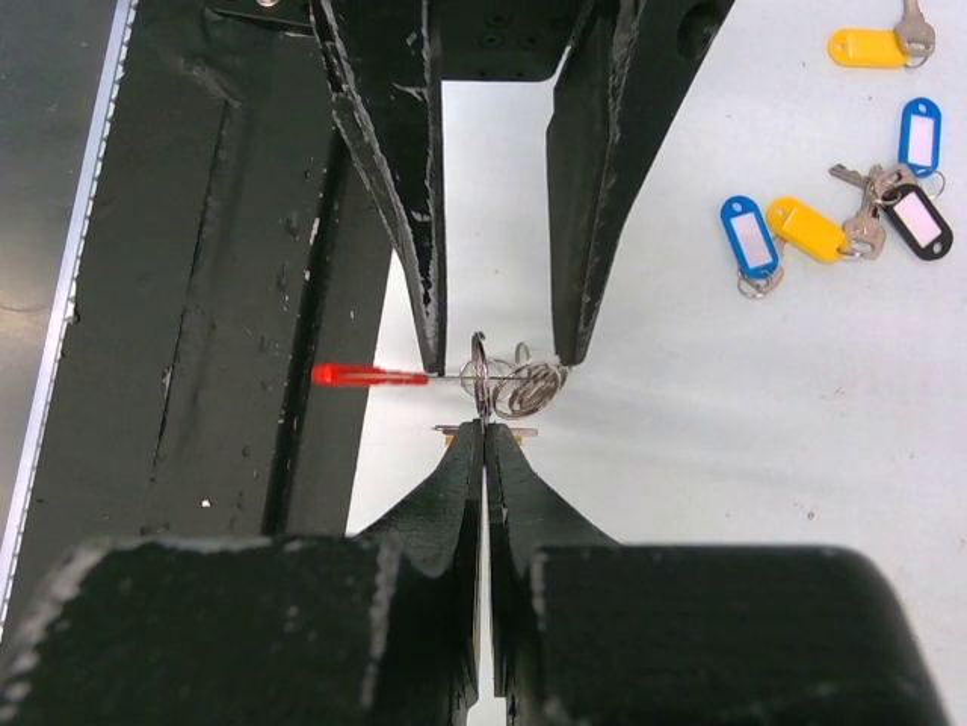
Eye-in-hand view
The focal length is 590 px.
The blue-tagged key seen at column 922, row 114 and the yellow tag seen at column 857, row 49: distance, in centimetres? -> About 5.3 centimetres, straight-line.
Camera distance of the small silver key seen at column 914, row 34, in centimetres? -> 33.8 centimetres from the camera.
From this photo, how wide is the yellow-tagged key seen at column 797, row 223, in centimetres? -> I'd say 2.1 centimetres.
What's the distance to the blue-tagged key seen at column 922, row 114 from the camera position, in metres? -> 0.336 metres or so.
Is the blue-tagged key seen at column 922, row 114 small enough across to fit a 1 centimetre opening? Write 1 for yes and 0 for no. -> 0
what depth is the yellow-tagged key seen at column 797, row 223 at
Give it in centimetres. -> Maybe 32.6 centimetres.
